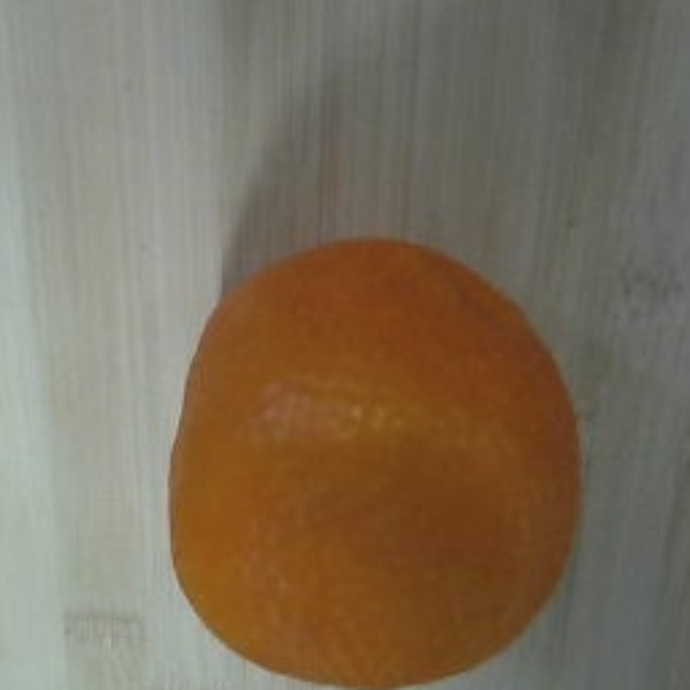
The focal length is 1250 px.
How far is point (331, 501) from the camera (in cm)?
18.1
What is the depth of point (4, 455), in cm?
24.7
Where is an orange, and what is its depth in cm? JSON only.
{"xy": [374, 483], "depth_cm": 18.0}
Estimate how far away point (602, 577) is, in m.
0.252
